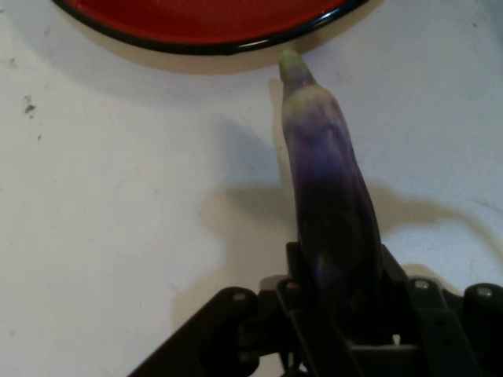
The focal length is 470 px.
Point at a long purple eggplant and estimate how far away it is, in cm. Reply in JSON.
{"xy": [339, 239], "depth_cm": 15.2}
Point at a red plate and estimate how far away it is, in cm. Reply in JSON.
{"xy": [178, 27], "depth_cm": 24.3}
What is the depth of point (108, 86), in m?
0.260
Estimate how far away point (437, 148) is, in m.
0.227
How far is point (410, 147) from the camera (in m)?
0.229
